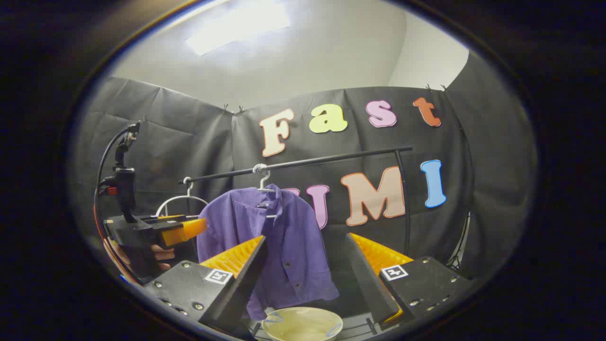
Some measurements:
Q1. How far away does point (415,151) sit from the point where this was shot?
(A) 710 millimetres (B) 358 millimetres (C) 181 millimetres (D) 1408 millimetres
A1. (A) 710 millimetres

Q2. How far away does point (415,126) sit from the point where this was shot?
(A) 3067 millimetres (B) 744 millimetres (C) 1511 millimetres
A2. (B) 744 millimetres

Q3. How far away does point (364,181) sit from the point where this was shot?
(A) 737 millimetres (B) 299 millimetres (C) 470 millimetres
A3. (A) 737 millimetres

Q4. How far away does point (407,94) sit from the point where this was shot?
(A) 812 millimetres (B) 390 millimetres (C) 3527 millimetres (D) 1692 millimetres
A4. (A) 812 millimetres

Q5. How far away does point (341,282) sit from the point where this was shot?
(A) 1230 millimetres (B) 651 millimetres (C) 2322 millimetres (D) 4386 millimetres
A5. (B) 651 millimetres

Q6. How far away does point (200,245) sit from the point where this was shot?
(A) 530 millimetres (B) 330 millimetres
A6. (B) 330 millimetres

